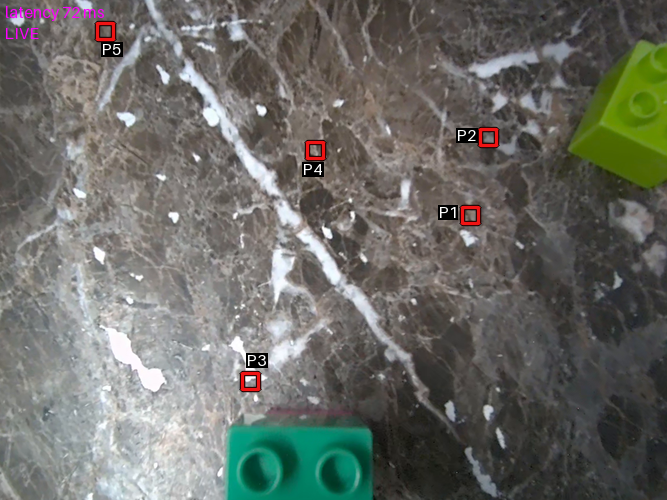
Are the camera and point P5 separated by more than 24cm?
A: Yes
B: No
B

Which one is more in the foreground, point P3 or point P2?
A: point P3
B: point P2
A

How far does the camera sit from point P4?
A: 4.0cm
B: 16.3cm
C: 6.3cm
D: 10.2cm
B

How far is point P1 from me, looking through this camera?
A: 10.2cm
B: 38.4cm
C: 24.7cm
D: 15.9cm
D

